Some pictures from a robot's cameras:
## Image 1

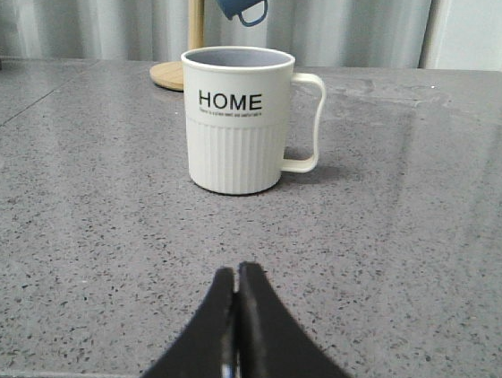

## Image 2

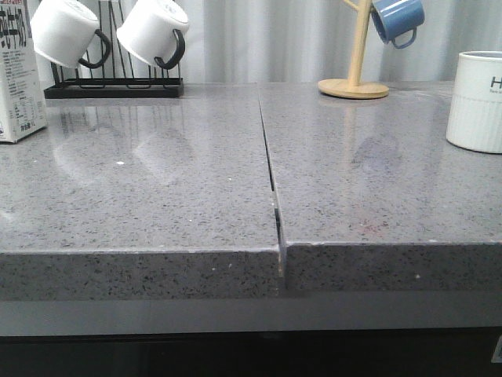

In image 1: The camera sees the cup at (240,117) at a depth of thirty centimetres.
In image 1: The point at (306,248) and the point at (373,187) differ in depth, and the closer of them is the point at (306,248).
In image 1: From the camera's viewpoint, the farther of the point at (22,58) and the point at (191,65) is the point at (22,58).
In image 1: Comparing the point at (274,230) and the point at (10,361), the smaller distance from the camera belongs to the point at (10,361).
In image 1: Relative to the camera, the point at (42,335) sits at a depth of twenty-one centimetres.
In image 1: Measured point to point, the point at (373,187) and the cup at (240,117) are thirteen centimetres apart.
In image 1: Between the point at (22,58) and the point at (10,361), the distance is sixty-five centimetres.
